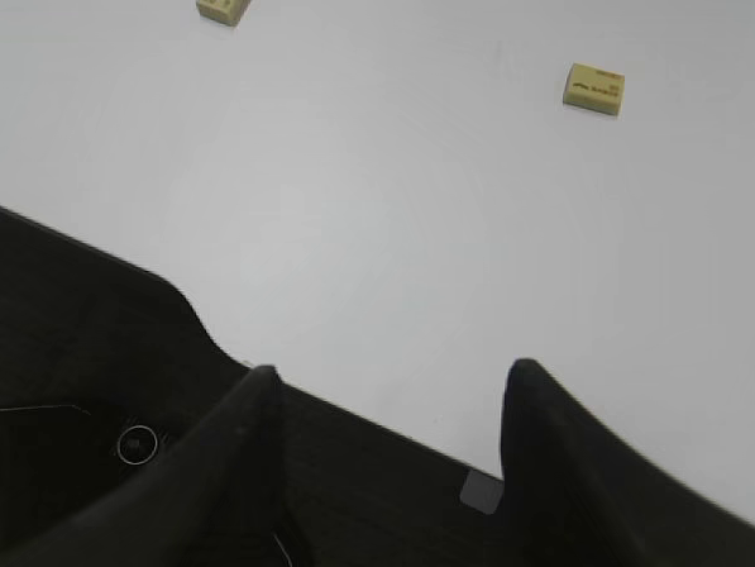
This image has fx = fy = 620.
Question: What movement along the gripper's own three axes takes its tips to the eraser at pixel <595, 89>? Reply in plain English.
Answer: In the end effector's own frame, reaching the eraser at pixel <595, 89> takes a move of 11.9 cm right, 2.4 cm up and 27.2 cm forward.

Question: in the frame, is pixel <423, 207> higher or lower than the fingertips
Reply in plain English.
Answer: Pixel <423, 207> is higher in the frame.

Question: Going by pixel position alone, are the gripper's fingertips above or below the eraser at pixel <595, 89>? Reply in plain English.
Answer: In the image, the gripper's fingertips are below the eraser at pixel <595, 89>.

